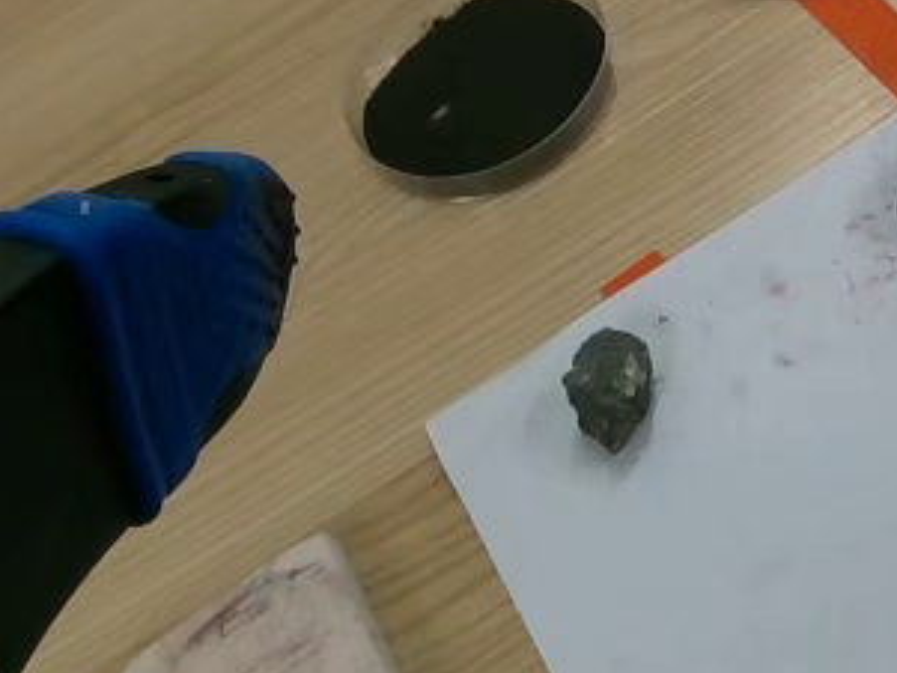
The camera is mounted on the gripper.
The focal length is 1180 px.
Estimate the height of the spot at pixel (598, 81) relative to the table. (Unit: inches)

0.0

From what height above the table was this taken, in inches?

10.7

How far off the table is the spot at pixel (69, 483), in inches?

8.0

